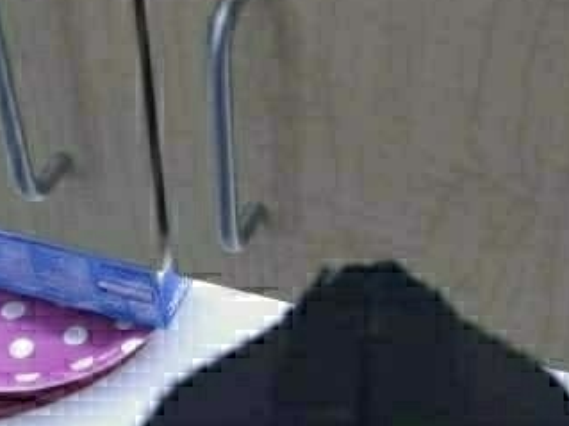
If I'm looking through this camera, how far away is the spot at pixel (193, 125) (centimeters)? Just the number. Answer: 40.2
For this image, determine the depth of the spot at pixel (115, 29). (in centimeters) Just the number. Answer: 38.3
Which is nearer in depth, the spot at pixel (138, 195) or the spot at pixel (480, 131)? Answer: spot at pixel (480, 131)
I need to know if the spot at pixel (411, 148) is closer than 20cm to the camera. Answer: No.
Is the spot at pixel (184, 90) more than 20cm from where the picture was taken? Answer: Yes.
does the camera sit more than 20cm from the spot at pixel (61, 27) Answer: Yes.
